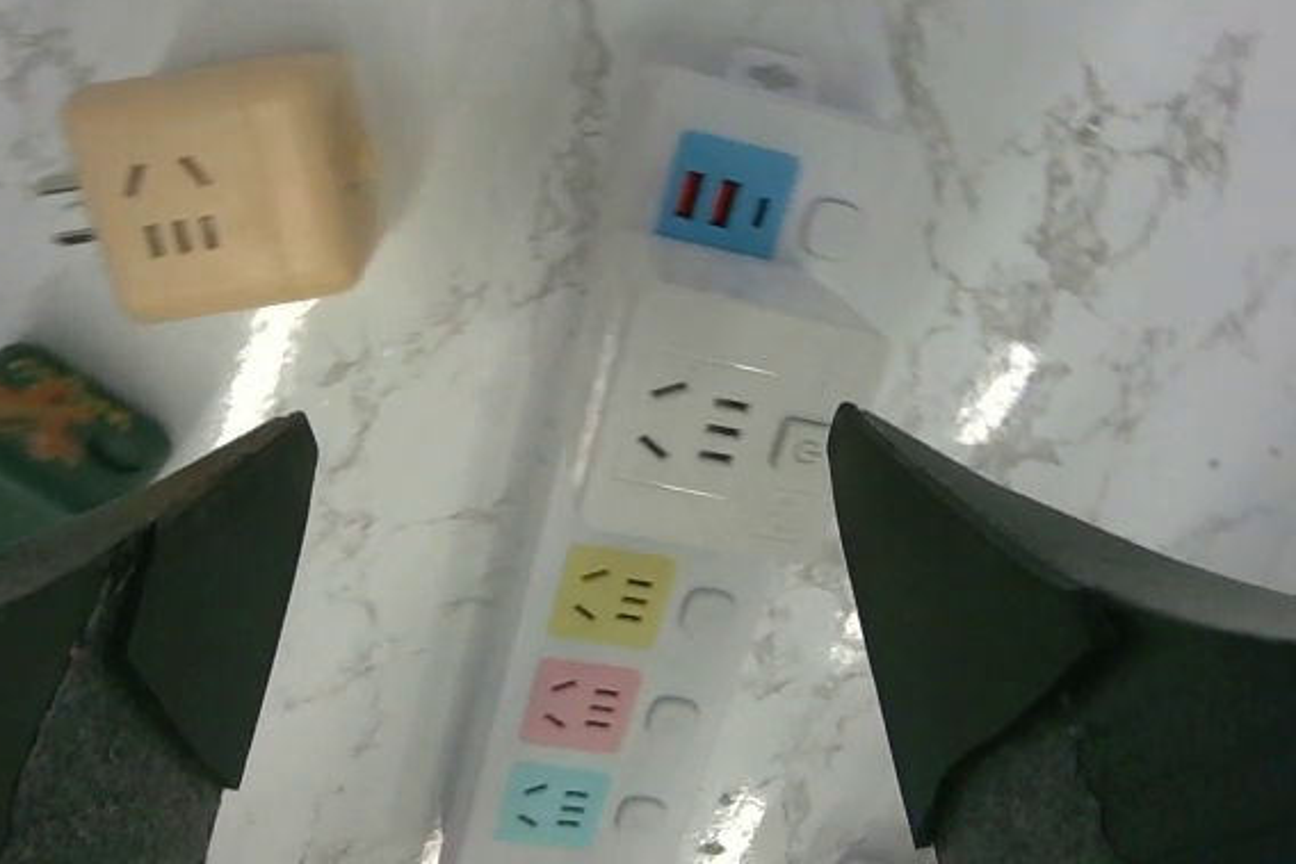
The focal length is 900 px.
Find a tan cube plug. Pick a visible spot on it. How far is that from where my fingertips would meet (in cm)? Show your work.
Where the fingertips would meet: pixel (568, 432), depth ≈ 14.9 cm
Tan cube plug: pixel (224, 174), depth ≈ 20.2 cm
Ahead = object depth − fingertip depth = 20.2 − 14.9 = 5.3 cm
Right of the fingertips ≈ -7.8 cm
Down from the fingertips ≈ -5.2 cm
Total distance = √(ahead² + right² + down²) = √(5.3² + (-7.8)² + (-5.2)²) = 10.8 cm
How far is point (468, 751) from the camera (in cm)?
32.2
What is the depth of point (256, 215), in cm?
20.5
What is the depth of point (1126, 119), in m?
0.275
